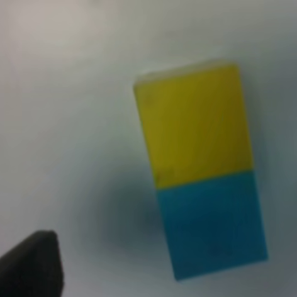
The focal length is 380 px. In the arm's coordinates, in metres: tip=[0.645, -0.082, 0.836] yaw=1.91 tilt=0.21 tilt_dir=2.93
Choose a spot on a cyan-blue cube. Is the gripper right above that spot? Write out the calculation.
Cyan-blue cube: pixel (211, 223)
Spot straight below the gripper: (177, 206)
Gap right in the image ≈ 0.014 m
Gap up in the image ≈ -0.008 m
Image right, in the arm's axes = (cos(yaw), sin(yaw)) = (cos(1.91), sin(1.91)) = (-0.333, 0.943)
Image up, in the arm's axes = (-sin(yaw), cos(yaw)) = (-0.943, -0.333)
Move = gap right × image right + gap up × image up = 0.014 × (-0.333, 0.943) + (-0.008) × (-0.943, -0.333) = (0.003, 0.016) m
Goal = tip + move = (0.645, -0.082) + (0.003, 0.016) = (0.648, -0.066) m
Length of the move = √(0.003² + 0.016²) = 0.016 m
Lined up (within 0.02 m)? 0.016 < 0.02, so yes
